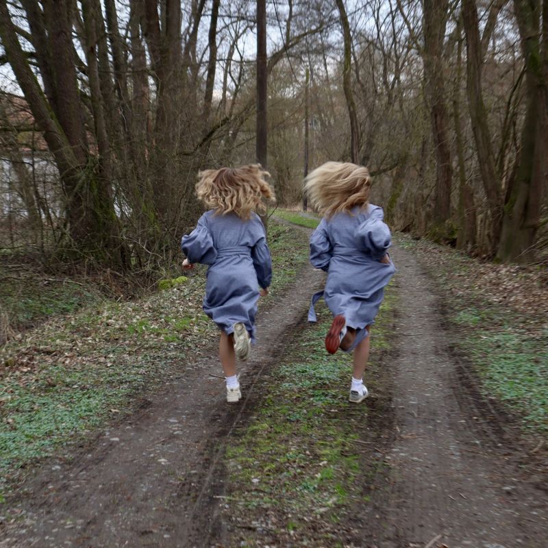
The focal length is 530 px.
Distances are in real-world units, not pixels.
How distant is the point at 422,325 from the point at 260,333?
7.50ft

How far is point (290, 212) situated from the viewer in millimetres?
35625

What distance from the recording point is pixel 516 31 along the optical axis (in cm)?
1312

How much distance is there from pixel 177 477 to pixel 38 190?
8.91 meters

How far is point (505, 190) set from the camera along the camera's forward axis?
12.8 metres

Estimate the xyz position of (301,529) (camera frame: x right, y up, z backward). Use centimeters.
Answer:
(15, -135, -279)

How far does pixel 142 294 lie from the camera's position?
36.1 feet

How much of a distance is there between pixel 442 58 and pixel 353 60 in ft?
29.8

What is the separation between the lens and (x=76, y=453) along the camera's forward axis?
381 centimetres

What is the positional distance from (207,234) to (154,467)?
191 centimetres

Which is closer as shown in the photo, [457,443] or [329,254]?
[457,443]

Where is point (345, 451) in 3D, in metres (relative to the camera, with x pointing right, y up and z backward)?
(0.50, -1.23, -3.68)

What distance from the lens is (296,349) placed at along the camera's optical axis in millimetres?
6449

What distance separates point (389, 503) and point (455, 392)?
2.14 metres

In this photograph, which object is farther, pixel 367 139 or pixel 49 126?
pixel 367 139

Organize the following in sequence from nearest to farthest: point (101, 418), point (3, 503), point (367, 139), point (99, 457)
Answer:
point (3, 503) < point (99, 457) < point (101, 418) < point (367, 139)

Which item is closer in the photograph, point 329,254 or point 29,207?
point 329,254

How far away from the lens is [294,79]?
24.5 m

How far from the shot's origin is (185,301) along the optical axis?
9023mm

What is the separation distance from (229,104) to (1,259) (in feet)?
35.5

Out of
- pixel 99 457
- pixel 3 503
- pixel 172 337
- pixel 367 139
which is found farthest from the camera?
pixel 367 139

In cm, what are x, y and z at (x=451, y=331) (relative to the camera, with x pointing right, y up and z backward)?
(237, -77, -704)

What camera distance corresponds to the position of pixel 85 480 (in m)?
3.39
